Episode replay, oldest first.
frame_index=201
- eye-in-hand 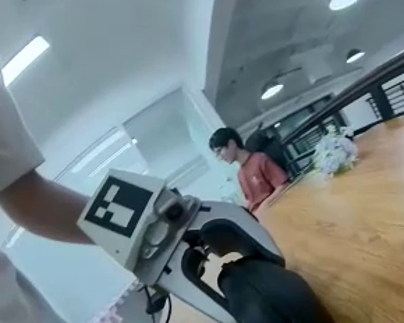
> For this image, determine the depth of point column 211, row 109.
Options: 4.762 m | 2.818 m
2.818 m
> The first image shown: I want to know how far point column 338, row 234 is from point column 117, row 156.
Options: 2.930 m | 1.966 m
2.930 m
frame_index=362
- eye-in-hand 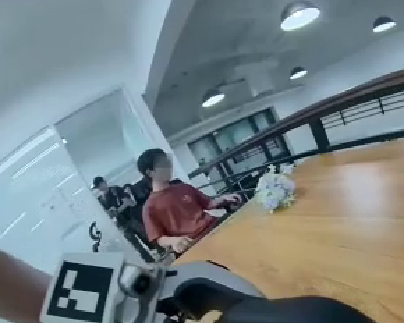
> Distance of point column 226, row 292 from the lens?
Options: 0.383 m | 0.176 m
0.176 m
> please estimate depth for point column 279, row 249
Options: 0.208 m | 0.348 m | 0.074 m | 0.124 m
0.348 m
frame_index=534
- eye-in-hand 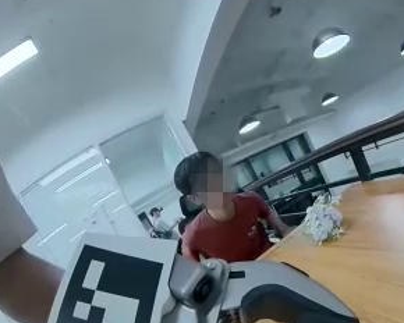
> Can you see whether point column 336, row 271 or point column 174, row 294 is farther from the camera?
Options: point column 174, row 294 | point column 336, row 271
point column 336, row 271
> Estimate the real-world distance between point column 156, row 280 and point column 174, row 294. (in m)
0.014 m.
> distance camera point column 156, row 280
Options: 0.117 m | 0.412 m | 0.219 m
0.117 m
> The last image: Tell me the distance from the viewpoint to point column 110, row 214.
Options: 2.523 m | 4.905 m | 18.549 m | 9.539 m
2.523 m
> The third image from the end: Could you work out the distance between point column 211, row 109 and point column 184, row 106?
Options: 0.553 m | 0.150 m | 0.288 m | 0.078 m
0.553 m
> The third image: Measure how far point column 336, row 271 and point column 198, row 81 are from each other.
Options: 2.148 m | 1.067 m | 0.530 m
2.148 m
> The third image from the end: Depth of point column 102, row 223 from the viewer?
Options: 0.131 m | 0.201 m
0.201 m
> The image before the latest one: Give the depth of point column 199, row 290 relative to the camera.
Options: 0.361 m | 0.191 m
0.191 m
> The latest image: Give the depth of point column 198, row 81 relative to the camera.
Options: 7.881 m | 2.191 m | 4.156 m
2.191 m
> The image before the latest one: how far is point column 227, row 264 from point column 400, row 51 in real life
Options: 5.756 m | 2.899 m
5.756 m
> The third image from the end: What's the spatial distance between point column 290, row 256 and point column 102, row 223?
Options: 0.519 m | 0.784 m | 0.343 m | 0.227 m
0.227 m
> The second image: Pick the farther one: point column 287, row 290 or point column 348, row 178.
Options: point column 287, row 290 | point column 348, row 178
point column 348, row 178
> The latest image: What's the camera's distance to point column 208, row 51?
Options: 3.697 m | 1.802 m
1.802 m
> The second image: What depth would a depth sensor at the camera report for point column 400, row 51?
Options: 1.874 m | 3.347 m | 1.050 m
3.347 m
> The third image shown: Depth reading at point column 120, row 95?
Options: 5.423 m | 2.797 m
2.797 m
